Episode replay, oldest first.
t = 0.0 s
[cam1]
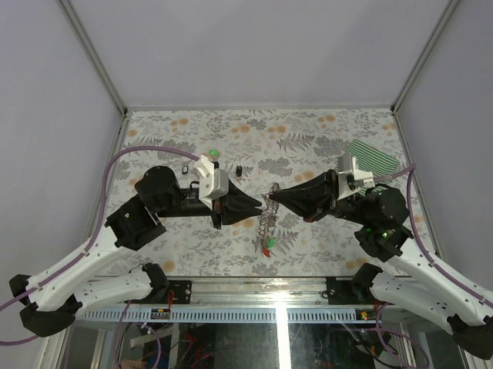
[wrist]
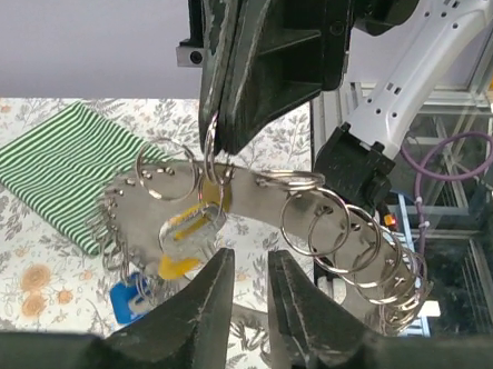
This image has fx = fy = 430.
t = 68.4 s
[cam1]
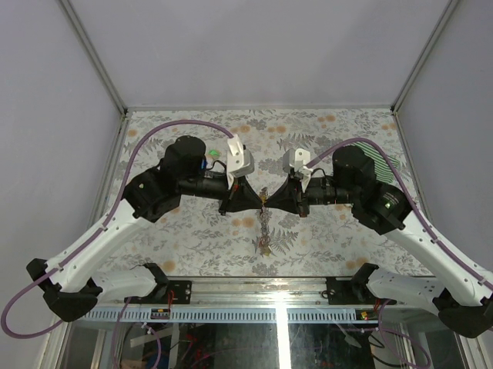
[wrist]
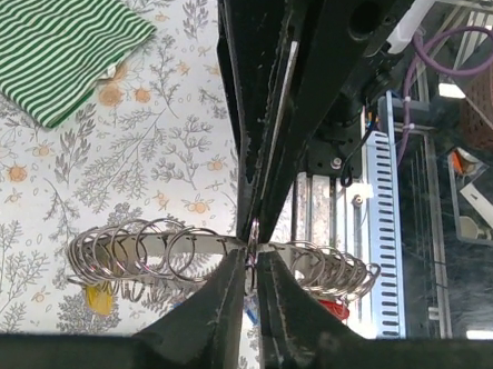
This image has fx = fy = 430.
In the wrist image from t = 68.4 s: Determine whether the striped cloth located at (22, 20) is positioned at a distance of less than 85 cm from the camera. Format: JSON {"value": true}
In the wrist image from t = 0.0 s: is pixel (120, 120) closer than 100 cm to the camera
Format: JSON {"value": true}
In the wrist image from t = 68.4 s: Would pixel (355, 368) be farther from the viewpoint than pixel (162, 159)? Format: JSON {"value": false}
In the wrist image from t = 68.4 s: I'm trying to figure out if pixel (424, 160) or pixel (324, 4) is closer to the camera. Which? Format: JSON {"value": "pixel (324, 4)"}
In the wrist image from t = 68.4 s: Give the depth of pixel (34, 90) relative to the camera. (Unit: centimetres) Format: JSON {"value_cm": 52.7}
